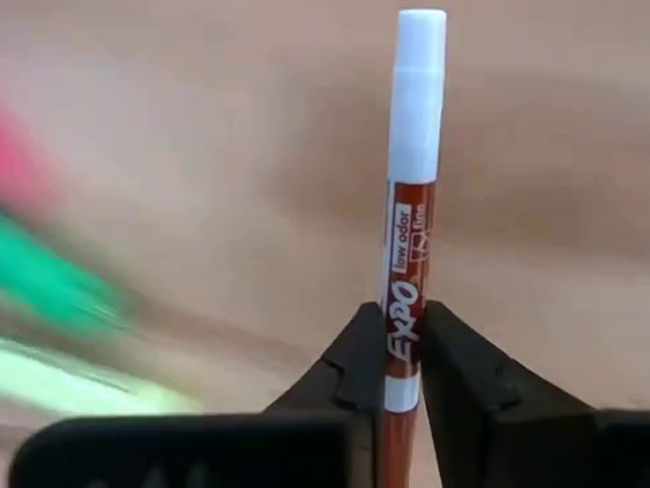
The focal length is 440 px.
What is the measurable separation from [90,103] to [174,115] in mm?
23

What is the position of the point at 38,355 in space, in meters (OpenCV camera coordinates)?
(-0.088, 0.035, 0.144)

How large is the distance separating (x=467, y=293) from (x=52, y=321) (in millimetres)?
128

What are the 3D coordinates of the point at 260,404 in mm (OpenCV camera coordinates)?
(-21, 52, 146)

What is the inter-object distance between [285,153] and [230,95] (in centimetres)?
2.1

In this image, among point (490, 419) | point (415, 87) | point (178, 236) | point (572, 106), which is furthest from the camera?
point (178, 236)

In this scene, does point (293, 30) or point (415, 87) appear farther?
point (293, 30)

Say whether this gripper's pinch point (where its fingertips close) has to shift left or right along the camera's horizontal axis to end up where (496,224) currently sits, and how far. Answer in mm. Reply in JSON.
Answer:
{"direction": "right", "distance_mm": 29}

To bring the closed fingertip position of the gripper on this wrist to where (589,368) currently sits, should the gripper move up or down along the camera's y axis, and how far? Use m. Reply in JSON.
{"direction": "down", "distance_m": 0.021}

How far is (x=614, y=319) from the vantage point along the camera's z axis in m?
0.126

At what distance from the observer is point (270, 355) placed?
0.141 m

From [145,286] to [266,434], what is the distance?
114mm

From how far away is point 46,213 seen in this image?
13.5 centimetres

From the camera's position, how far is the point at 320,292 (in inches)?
5.25

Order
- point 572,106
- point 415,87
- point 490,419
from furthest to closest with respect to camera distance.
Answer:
point 572,106, point 415,87, point 490,419

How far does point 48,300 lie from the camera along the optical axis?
0.421 ft

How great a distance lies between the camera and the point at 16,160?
5.17 inches

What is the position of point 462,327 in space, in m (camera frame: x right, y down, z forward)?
(0.028, 0.017, 0.087)

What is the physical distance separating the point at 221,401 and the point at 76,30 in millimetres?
115

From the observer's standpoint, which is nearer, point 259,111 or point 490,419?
point 490,419

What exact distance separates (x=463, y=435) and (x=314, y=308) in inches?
2.87

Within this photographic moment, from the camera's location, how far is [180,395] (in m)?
0.147

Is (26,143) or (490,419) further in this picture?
(26,143)

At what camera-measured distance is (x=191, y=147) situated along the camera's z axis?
0.412 ft

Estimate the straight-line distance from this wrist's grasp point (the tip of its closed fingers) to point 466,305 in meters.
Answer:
0.032

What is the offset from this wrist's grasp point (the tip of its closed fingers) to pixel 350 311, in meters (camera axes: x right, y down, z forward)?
(-0.012, 0.002, 0.026)

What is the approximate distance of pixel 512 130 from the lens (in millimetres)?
116
